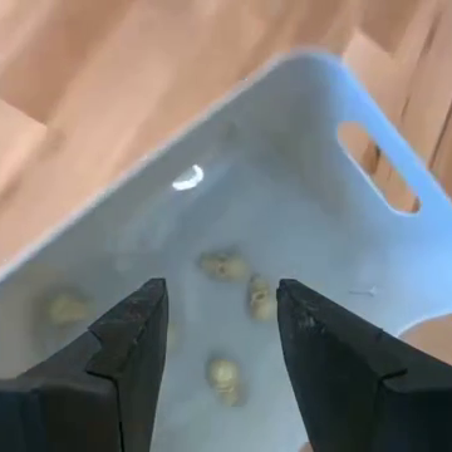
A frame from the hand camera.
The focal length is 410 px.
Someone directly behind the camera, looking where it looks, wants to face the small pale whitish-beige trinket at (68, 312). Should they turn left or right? Left
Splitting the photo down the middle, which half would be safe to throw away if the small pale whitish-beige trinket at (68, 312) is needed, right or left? Right
